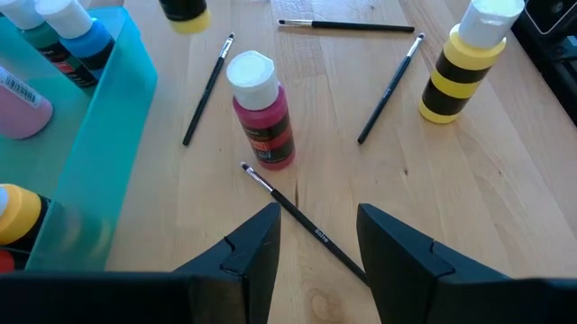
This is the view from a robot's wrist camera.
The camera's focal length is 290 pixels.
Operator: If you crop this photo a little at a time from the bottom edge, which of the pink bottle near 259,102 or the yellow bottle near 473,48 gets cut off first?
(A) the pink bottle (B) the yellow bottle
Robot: (A)
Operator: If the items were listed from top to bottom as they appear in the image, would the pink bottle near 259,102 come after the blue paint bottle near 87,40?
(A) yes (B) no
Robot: (A)
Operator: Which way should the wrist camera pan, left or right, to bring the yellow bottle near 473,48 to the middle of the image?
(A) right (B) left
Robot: (A)
